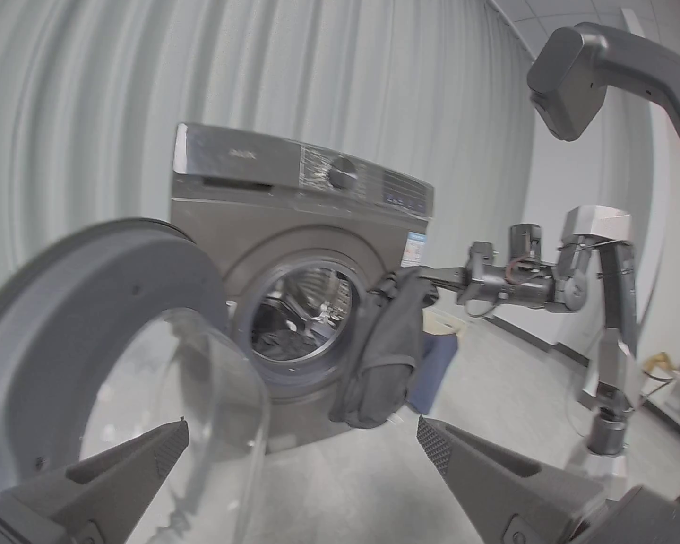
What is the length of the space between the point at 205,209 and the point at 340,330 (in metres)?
0.48

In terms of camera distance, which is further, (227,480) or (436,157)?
(436,157)

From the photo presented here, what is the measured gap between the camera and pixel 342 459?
2.176 ft

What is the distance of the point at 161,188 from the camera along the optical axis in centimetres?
69.1

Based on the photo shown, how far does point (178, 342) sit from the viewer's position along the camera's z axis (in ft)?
0.62

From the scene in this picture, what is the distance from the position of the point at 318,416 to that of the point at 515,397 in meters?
1.27

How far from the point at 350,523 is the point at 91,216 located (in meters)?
1.25

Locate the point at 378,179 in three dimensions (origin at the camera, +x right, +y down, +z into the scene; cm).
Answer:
(8.4, -19.5, 51.5)

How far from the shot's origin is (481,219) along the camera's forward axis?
1.75m

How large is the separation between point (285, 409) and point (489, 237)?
2.02 meters

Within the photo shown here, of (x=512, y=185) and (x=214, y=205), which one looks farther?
(x=512, y=185)

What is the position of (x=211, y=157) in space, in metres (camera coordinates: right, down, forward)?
(-0.191, -0.185, 0.333)

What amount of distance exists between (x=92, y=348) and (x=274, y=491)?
0.69 meters

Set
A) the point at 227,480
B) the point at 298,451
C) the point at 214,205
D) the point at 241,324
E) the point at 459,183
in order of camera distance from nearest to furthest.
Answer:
the point at 227,480
the point at 214,205
the point at 241,324
the point at 298,451
the point at 459,183

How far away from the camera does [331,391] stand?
638 mm

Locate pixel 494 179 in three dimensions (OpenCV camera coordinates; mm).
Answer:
(1204, -721, 1730)

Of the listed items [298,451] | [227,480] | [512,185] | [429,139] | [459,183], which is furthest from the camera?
[512,185]

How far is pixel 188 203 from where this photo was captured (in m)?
0.34

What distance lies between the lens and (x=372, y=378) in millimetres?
379

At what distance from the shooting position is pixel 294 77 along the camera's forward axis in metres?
0.80

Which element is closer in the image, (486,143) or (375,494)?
(375,494)

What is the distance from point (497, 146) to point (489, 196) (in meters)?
0.40

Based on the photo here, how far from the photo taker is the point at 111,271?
0.11 meters
